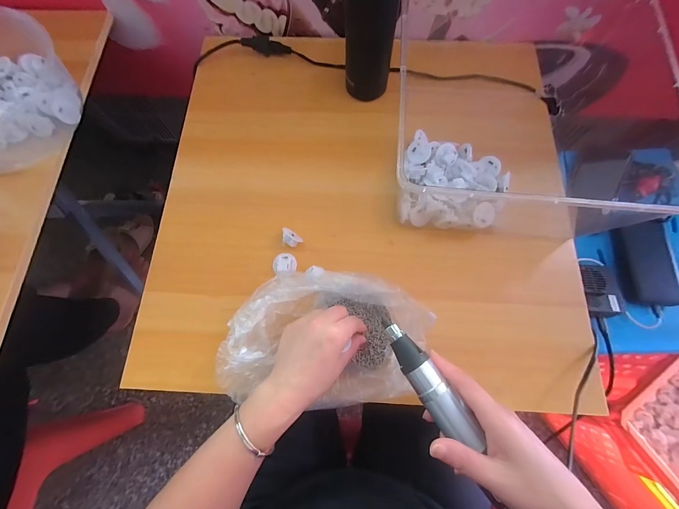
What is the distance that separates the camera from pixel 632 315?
0.494 m

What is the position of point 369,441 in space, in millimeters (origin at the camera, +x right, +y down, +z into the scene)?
(47, 290, 450)

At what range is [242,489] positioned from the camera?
0.942 feet

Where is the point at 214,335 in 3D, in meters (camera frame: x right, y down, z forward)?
(-0.175, 0.113, 0.407)

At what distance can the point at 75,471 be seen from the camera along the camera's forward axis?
79.4cm

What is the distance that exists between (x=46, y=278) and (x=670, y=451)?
5.799 feet

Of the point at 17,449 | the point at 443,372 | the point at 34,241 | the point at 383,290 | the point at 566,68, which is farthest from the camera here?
the point at 566,68

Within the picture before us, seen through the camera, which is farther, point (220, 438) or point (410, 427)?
point (410, 427)

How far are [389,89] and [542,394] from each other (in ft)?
1.719

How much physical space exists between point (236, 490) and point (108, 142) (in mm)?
1124

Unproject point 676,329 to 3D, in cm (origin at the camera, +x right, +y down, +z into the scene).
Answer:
(59.5, 13.2, 51.3)

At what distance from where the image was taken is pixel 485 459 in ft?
0.752

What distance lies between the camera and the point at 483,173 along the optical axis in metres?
0.433

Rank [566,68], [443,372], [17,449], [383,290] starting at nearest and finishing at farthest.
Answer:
1. [443,372]
2. [383,290]
3. [17,449]
4. [566,68]

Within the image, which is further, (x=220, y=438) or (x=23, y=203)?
(x=23, y=203)

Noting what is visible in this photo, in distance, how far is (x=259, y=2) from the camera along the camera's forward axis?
0.532 m

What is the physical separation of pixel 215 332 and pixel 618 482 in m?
1.003

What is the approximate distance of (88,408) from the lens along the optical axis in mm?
821

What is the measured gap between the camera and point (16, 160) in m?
0.436

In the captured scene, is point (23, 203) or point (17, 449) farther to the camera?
point (17, 449)

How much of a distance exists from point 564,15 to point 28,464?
4.634 feet

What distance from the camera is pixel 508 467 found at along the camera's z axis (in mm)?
223

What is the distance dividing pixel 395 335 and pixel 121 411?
0.899 metres
